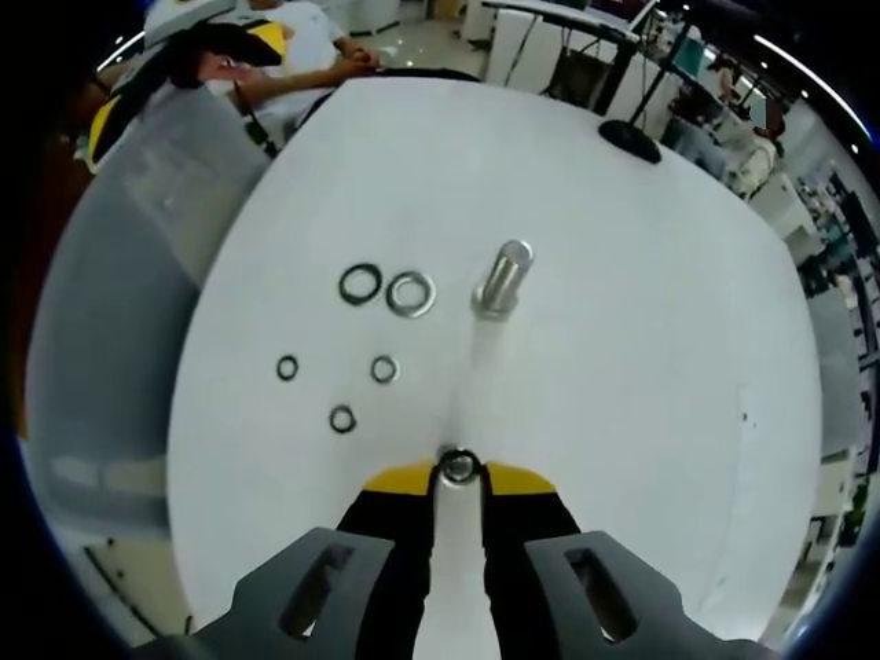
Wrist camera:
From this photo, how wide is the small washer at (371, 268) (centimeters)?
3.4 cm.
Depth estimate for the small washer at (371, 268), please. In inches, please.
8.3 in.
